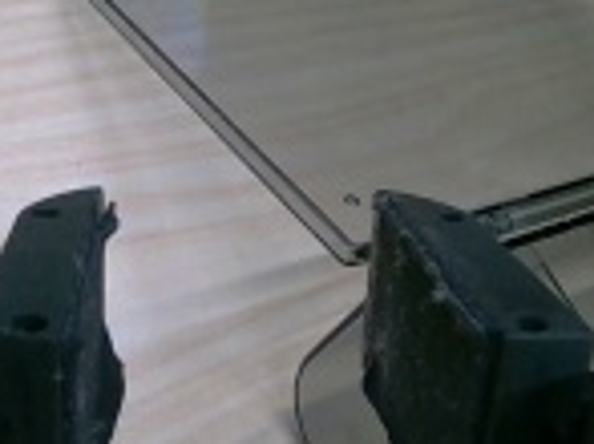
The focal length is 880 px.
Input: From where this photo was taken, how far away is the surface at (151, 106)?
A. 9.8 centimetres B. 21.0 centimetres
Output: B
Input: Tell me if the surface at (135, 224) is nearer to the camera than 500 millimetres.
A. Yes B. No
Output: A
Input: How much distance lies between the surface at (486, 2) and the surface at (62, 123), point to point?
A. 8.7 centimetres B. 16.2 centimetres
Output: B
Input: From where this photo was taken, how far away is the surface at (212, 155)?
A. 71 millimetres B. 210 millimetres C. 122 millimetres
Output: B
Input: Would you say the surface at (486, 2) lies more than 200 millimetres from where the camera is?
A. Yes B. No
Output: A
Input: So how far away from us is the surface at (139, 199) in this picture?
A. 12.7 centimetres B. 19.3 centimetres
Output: B
